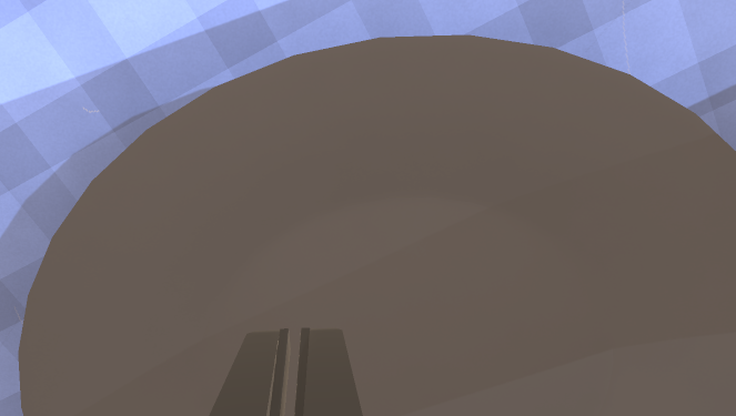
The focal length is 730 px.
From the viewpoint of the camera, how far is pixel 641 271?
23.0 centimetres

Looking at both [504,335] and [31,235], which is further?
[504,335]

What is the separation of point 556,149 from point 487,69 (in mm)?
35

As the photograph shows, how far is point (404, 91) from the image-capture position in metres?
0.191

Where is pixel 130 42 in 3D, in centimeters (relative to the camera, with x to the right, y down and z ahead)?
(-6.5, -4.5, 19.8)

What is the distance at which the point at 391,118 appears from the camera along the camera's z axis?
197 mm

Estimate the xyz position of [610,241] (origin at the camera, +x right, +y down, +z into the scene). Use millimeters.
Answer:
(73, 10, 226)

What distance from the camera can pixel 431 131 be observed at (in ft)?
0.662

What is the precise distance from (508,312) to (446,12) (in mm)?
98

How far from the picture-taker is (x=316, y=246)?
225 mm

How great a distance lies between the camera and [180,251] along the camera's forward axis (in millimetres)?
215

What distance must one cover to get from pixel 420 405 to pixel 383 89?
0.120m

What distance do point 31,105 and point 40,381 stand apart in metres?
0.084

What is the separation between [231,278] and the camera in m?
0.228

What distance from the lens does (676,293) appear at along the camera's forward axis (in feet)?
0.761

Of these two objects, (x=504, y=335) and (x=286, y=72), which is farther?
(x=504, y=335)

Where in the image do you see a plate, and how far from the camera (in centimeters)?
[450,266], 23.1 centimeters
